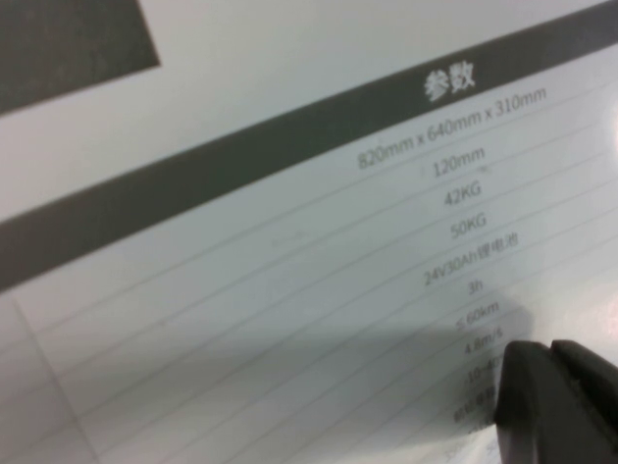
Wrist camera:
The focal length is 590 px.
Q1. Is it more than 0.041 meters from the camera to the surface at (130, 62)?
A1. Yep.

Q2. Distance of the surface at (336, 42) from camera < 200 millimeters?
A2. Yep.

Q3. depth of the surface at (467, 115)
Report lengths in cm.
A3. I'd estimate 10.4 centimeters.

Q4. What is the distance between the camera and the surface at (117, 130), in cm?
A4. That's 7.8 centimeters.

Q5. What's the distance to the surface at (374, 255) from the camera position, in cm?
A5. Maybe 9.9 centimeters.

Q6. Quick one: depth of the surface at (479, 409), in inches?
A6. It's 4.5 inches away.

